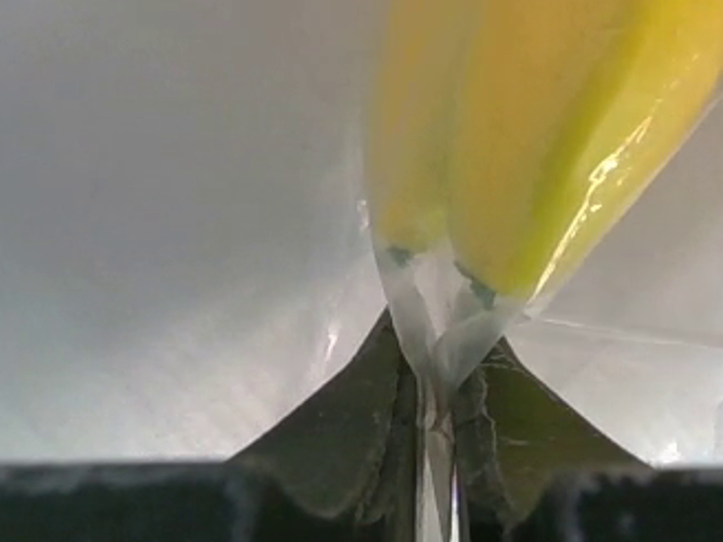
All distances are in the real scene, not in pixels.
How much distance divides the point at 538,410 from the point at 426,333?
32 mm

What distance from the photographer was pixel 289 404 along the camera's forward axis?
0.170 meters

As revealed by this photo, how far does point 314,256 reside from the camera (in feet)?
0.534

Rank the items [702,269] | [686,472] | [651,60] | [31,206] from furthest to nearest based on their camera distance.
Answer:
[702,269]
[31,206]
[651,60]
[686,472]

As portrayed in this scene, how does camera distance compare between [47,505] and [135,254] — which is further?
[135,254]

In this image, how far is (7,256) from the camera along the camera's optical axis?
146 mm

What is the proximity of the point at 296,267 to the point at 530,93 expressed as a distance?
0.240 ft

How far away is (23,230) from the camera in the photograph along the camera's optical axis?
0.476 feet

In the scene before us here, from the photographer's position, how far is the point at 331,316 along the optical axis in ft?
0.550

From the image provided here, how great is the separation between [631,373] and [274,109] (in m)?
0.103

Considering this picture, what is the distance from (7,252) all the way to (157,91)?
0.117 feet

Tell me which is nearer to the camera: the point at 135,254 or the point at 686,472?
the point at 686,472

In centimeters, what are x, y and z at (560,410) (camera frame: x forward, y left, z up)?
(9.2, -2.2, -1.5)

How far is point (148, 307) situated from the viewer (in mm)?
156

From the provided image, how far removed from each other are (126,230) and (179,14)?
0.038 metres

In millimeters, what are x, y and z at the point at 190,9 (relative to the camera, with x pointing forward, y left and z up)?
(143, 28, 43)

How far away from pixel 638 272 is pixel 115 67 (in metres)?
0.116

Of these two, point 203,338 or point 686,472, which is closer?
point 686,472

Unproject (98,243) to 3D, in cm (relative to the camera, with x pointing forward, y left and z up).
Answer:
(15.0, 4.4, 0.5)

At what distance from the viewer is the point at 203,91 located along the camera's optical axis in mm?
148

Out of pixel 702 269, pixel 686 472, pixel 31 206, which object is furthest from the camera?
pixel 702 269

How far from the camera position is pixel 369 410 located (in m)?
0.094

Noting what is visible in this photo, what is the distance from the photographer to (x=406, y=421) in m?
0.093
